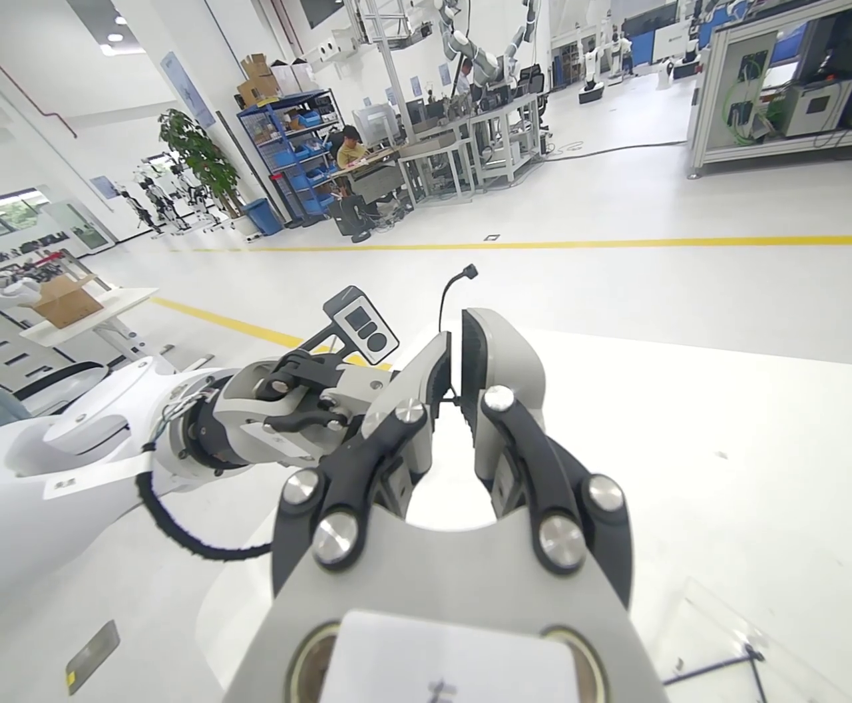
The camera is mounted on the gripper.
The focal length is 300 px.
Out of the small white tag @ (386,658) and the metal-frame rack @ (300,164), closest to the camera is the small white tag.
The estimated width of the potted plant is 0.51 m.
